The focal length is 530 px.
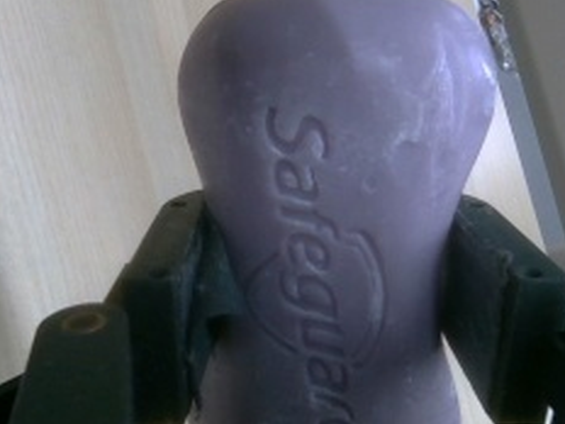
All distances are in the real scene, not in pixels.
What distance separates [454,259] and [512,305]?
16 mm

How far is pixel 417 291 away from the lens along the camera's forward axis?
81 millimetres

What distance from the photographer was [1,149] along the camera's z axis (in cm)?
16.6

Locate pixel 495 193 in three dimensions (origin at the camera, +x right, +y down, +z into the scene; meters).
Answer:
(0.185, -0.016, 0.461)

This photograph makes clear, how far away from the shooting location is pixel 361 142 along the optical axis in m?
0.072

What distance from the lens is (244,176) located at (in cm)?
7.5

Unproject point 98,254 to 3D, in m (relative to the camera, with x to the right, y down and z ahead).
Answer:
(-0.064, 0.015, 0.184)

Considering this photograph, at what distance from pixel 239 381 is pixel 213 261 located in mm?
19

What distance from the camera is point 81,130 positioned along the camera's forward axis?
0.187 m

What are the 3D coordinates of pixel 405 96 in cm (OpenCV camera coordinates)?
(1.6, -1.5, 7.0)

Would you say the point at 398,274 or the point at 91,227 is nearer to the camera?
the point at 398,274

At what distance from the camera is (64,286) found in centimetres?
17.3

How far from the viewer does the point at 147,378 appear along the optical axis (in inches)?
2.84

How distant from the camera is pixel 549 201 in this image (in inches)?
40.08

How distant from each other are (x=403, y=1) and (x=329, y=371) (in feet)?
0.178

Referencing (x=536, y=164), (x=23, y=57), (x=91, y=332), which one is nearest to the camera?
(x=91, y=332)

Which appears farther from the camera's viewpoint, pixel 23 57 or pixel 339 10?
pixel 23 57

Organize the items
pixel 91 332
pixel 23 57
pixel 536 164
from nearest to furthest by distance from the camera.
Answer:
1. pixel 91 332
2. pixel 23 57
3. pixel 536 164

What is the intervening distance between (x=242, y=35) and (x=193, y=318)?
40 millimetres

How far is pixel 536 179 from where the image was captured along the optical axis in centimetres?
102.5

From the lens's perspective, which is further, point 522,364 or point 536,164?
point 536,164

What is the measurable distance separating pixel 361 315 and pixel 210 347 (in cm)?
2.4
